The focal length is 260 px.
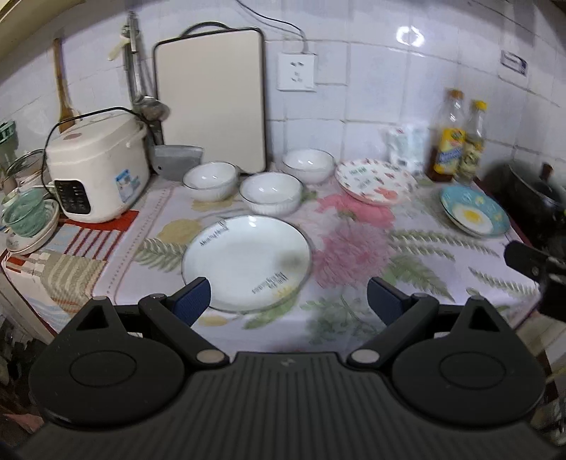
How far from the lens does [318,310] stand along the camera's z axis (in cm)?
37.5

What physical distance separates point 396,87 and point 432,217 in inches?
13.21

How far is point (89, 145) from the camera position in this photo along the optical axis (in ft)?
1.403

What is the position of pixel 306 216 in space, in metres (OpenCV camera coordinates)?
(0.038, -0.012, 0.552)

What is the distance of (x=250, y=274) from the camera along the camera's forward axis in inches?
16.74

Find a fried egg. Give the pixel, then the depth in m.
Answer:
(474, 215), 0.528 m

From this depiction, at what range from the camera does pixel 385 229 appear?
0.507m

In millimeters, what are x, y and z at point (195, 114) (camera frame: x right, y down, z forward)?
(-236, -274, 606)

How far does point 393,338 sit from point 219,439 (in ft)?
0.179

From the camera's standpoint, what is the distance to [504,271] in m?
0.399

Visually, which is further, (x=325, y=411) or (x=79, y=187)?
(x=79, y=187)

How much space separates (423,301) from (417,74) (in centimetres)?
66.3

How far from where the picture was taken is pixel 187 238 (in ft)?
1.695

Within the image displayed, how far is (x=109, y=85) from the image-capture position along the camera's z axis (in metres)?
0.564

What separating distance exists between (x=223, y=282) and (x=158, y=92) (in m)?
0.517

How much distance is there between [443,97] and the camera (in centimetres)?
56.2

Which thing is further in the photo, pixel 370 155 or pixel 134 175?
pixel 370 155

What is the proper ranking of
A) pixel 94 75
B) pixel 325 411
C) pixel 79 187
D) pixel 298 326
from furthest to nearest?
pixel 94 75 → pixel 79 187 → pixel 298 326 → pixel 325 411

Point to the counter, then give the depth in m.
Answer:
(354,248), 0.470 m
